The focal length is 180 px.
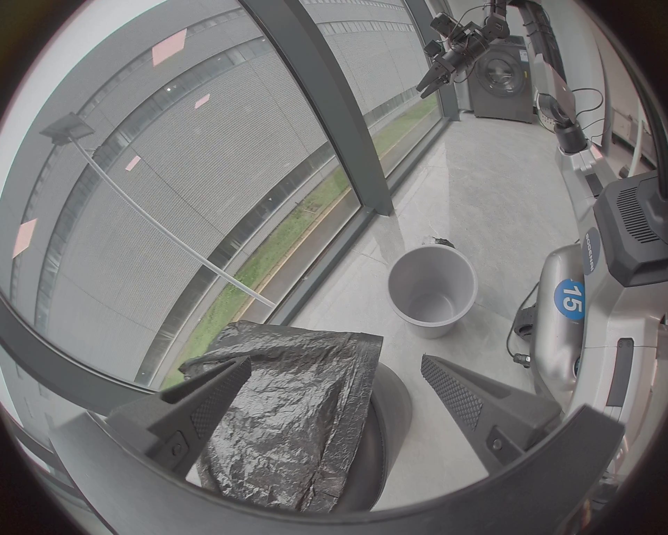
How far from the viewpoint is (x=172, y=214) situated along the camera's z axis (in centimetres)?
42.6

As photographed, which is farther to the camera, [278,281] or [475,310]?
[278,281]

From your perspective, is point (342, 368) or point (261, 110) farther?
point (261, 110)

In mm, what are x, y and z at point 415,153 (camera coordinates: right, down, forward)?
(546, -763, 1011)

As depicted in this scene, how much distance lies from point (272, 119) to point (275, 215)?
14.31 inches

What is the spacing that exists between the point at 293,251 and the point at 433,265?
0.555m

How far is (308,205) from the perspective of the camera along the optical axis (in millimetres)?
745

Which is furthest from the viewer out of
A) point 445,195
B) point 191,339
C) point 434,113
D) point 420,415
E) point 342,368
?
point 434,113

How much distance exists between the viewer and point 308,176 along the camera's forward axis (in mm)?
692

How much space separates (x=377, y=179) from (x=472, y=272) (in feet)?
1.844

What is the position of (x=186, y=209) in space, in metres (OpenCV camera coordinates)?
(-0.460, -0.185, 0.453)

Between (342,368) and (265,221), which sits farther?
(265,221)

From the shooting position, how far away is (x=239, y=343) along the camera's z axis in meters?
0.203

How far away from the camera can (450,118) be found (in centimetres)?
116.7

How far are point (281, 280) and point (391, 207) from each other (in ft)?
2.122

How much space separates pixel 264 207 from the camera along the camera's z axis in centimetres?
62.7

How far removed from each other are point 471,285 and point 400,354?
312mm

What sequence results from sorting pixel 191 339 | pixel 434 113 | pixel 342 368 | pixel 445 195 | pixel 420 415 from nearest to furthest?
pixel 342 368
pixel 420 415
pixel 191 339
pixel 445 195
pixel 434 113

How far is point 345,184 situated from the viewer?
82.9 centimetres

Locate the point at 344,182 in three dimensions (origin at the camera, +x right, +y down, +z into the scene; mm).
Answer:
(54, -417, 822)

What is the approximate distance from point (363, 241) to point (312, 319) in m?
0.433

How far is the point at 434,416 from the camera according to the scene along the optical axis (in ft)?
1.264

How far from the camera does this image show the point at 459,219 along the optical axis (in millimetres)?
686
